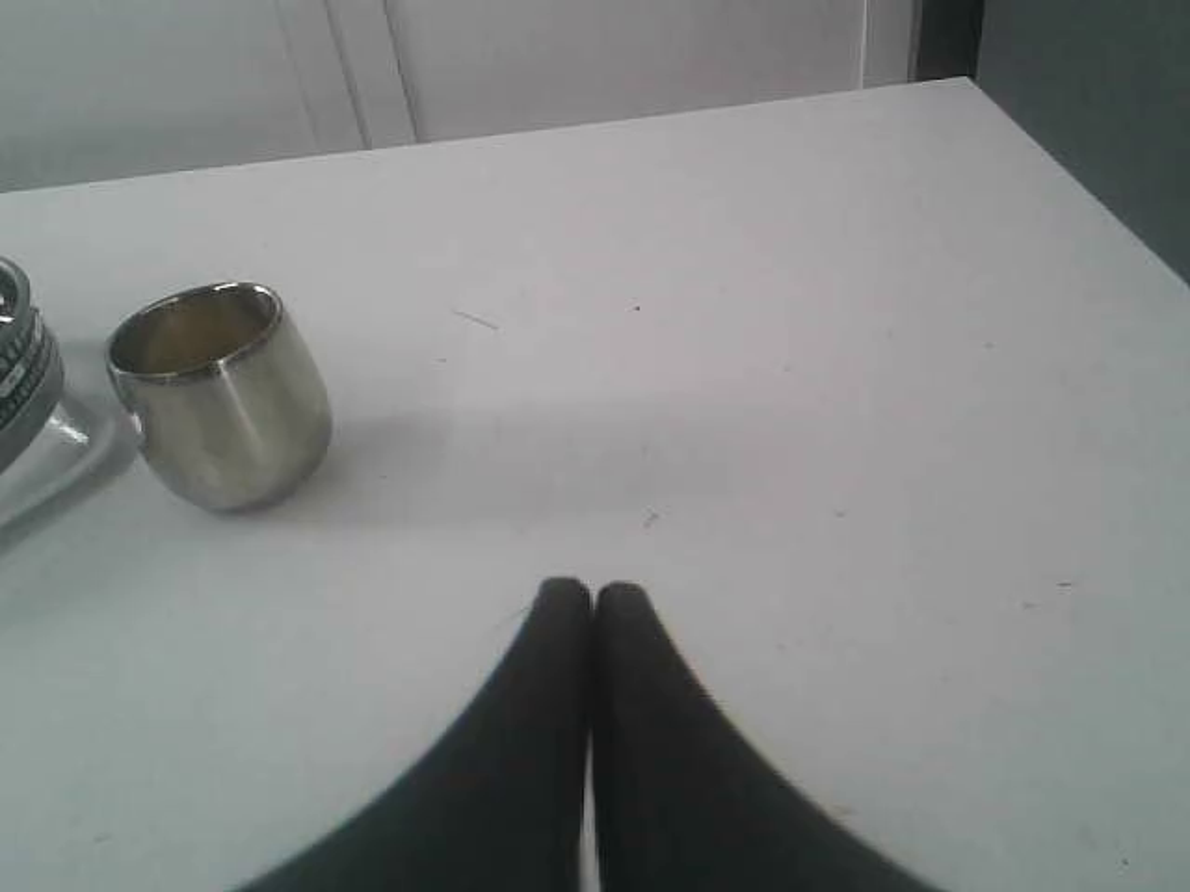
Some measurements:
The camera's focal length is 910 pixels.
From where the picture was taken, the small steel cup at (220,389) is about 33.9 cm away.
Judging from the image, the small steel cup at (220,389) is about 9.5 cm long.
